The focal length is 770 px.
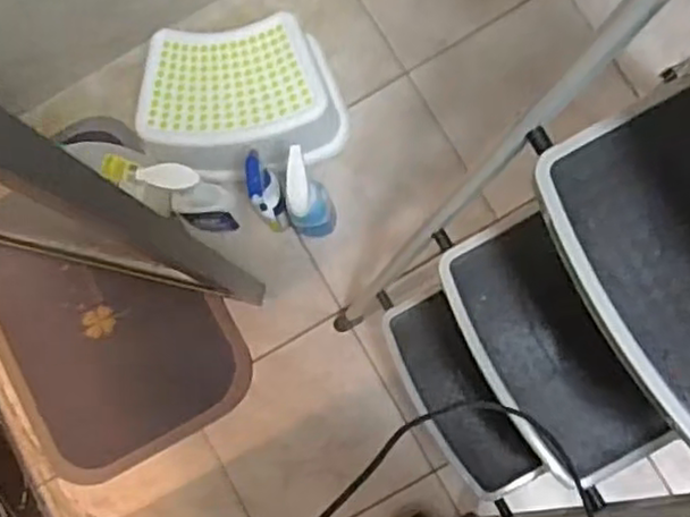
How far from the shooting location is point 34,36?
1.213 meters

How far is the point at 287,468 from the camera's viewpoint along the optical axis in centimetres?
127.3

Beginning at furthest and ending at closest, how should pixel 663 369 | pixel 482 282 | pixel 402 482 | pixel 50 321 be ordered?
pixel 50 321
pixel 402 482
pixel 482 282
pixel 663 369

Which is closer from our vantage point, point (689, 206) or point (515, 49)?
point (689, 206)

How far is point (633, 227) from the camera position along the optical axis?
64.6 centimetres

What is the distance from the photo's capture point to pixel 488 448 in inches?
40.46

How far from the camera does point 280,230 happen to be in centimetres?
131.8

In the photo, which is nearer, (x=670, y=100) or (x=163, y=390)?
(x=670, y=100)

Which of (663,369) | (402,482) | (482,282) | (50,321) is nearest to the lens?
(663,369)

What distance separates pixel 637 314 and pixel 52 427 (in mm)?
1061

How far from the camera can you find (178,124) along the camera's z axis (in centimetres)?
125.7

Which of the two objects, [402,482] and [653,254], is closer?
[653,254]

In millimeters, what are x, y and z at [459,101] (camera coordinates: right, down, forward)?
(191, -261, 1316)

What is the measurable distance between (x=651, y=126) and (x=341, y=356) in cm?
74.8

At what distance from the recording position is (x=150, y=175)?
111.8 centimetres

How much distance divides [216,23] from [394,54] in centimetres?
32.1

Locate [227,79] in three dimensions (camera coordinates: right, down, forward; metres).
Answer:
(-0.189, -0.285, 1.262)

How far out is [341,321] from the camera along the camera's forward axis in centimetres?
128.2

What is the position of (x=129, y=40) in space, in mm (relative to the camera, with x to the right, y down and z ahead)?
(-369, -373, 1349)

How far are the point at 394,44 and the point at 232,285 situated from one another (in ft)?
1.638

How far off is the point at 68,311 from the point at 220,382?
1.010ft

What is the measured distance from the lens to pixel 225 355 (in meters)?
1.315

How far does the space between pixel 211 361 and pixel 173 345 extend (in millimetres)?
75
